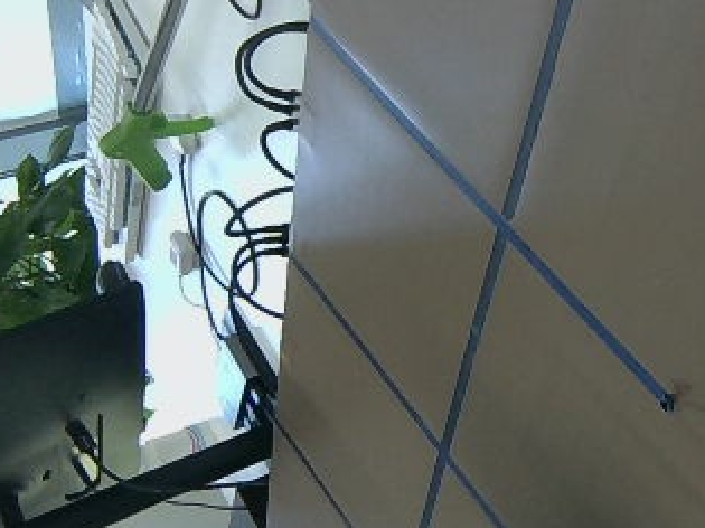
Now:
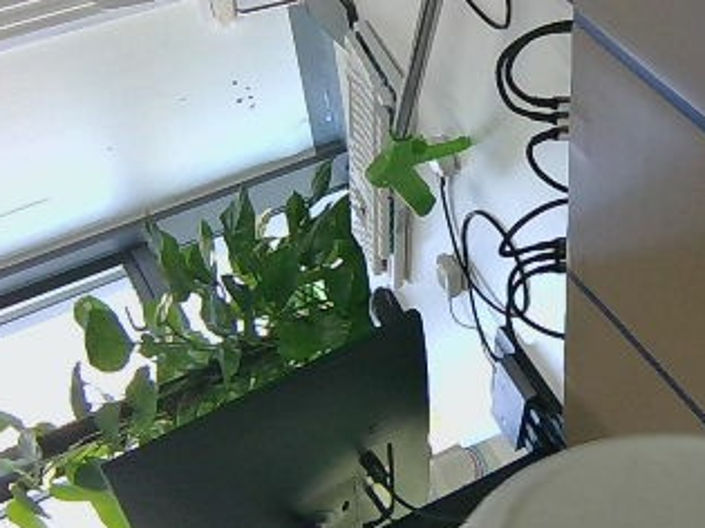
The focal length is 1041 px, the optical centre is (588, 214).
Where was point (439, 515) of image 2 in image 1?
[148, 487]
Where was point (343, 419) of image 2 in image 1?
[51, 387]
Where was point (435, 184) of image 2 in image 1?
[173, 161]
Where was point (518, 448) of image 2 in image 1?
[236, 427]
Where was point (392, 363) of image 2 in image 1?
[107, 332]
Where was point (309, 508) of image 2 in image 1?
[7, 475]
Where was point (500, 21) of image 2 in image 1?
[250, 11]
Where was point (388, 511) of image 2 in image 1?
[93, 482]
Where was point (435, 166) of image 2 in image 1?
[175, 143]
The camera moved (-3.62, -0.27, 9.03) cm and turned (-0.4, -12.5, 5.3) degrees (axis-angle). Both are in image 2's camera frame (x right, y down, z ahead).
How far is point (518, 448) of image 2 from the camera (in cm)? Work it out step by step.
Match in image 1: (236, 427)
Lens distortion: small
Without the rotation = (236, 427) rotated by (0.4, 12.5, -5.3) degrees = (495, 430)
Disparity in x = 495 − 518 = -23 px
Pixels from centre = 495 − 588 = -93 px
Depth = (focal length × move right − pixels from centre × move ahead) / disparity = (1041 × (-3.62) − (-93) × 9.03) / (-23) = (-3768.42 − (-839.79)) / (-23) = -2928.63 / (-23) = 127.3 cm
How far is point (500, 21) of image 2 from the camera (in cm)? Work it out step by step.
Match in image 1: (250, 11)
Lens distortion: small
Without the rotation = (250, 11) rotated by (0.4, 12.5, -5.3) degrees = (471, 33)
Disparity in x = 471 − 500 = -29 px
Pixels from centre = 471 − 588 = -117 px
Depth = (focal length × move right − pixels from centre × move ahead) / disparity = (1041 × (-3.62) − (-117) × 9.03) / (-29) = (-3768.42 − (-1056.51)) / (-29) = -2711.91 / (-29) = 93.5 cm
